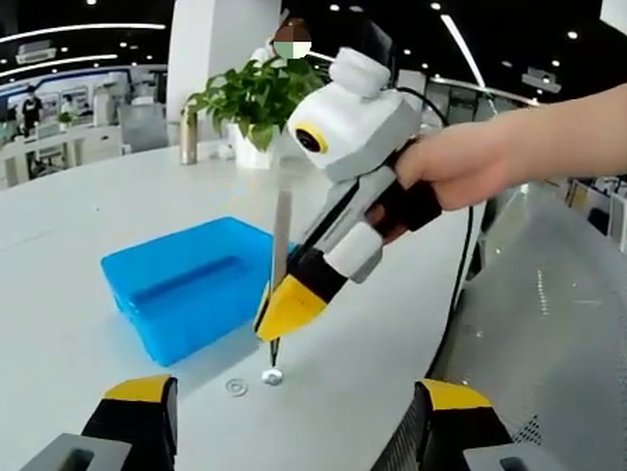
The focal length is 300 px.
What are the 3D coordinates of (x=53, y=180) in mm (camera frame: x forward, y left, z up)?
(634, 796, 173)

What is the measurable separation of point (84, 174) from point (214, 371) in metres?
0.855

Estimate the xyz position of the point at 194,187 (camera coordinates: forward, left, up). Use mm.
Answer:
(611, 262, 106)

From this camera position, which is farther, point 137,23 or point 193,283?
point 137,23

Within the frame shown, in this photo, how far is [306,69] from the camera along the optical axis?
2.306 feet

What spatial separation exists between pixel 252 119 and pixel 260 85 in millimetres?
90

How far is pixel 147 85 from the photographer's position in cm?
431.8

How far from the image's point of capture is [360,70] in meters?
0.165

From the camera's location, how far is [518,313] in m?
0.225

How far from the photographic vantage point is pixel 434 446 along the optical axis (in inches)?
2.51

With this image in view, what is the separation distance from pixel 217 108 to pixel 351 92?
0.639 metres

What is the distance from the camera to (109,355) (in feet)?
0.632

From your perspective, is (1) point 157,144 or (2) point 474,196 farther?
(1) point 157,144

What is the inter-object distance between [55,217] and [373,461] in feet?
2.083

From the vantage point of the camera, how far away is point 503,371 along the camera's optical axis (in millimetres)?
192

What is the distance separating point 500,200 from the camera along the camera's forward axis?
0.942m

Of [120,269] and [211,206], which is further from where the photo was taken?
[211,206]

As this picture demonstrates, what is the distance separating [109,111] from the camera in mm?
2316

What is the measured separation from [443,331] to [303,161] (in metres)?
0.754

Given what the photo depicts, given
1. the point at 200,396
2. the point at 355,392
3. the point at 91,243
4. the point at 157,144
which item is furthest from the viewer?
the point at 157,144

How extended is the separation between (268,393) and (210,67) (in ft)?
9.802

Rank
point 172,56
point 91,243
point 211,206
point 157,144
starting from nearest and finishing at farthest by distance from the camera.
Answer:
point 91,243
point 211,206
point 157,144
point 172,56

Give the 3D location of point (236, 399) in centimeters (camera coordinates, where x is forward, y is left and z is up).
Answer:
(18.6, 5.5, -11.9)
